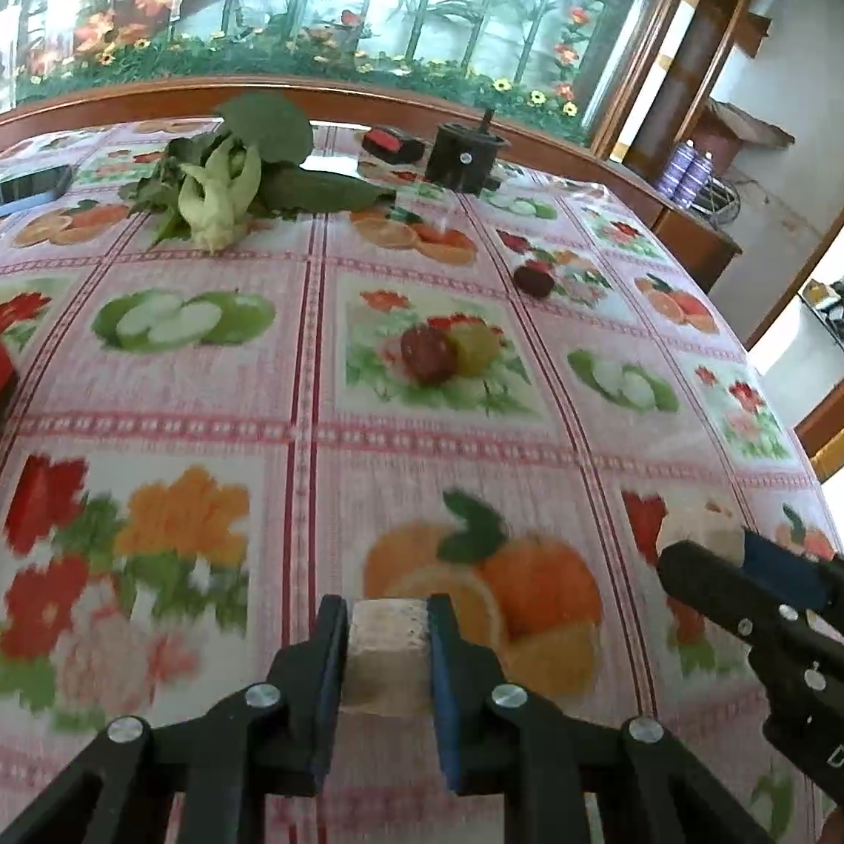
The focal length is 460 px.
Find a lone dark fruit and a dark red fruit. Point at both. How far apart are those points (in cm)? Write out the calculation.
Lone dark fruit: pixel (534, 279), depth ≈ 25.0 cm
Dark red fruit: pixel (429, 349), depth ≈ 17.9 cm
Difference across the image ≈ 10.5 cm
Depth difference = 25.0 - 17.9 = 7.1 cm
Total distance = sqrt(difference across the image^2 + depth difference^2) = sqrt(10.5^2 + 7.1^2) = 12.7 cm
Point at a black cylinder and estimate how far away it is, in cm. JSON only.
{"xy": [468, 159], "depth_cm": 31.7}
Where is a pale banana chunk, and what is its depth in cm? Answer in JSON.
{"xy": [388, 666], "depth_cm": 10.1}
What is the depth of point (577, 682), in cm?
13.3
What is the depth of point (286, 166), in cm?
26.3
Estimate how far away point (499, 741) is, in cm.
7.0
